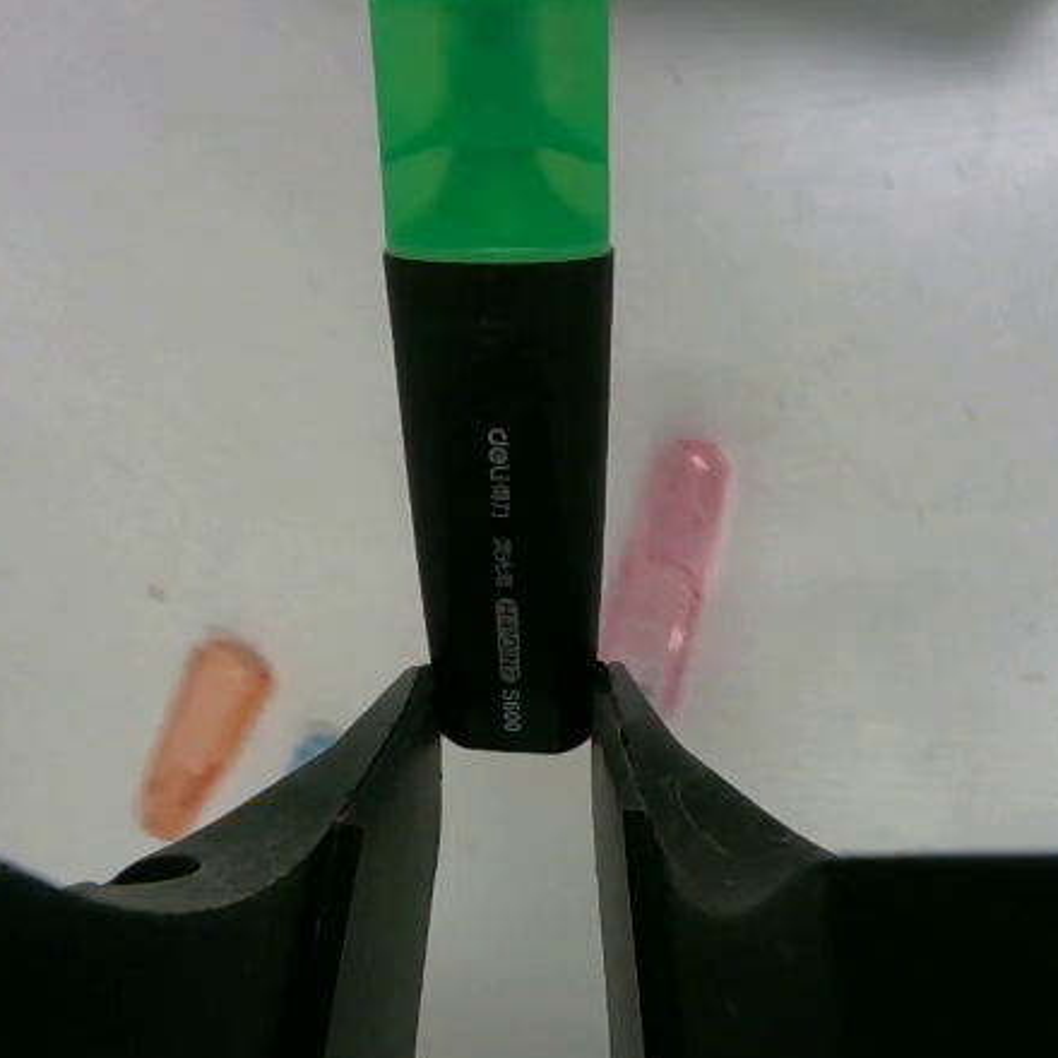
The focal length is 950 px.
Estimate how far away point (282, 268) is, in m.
0.303
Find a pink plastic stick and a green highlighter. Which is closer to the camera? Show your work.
Pink plastic stick: at (657, 592), depth ≈ 28.7 cm
Green highlighter: at (491, 63), depth ≈ 10.1 cm
Comparison: 10.1 < 28.7
Answer: green highlighter
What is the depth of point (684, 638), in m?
0.289
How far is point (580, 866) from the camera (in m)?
0.316
